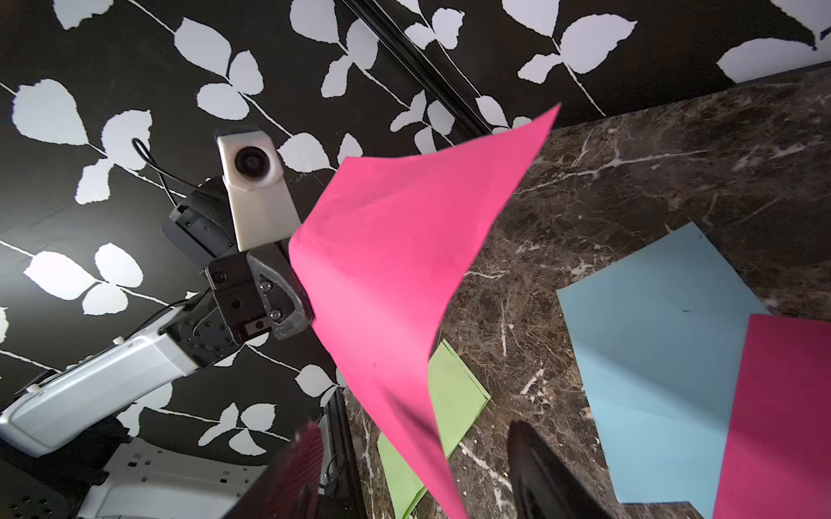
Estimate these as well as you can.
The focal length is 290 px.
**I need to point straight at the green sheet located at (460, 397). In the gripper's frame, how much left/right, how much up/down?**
Right: 69 mm, down: 259 mm

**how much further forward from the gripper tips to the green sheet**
Roughly 237 mm

